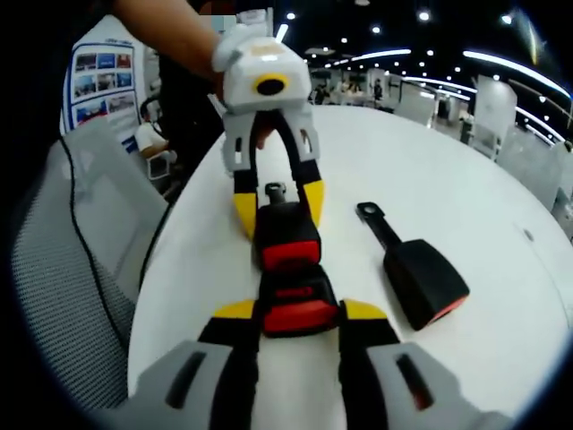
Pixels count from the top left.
viewer distance to the point at (206, 240) (mm): 184
distance from camera to the point at (422, 267) (mm): 114
front-most of the point at (308, 127), the point at (424, 336): point at (424, 336)
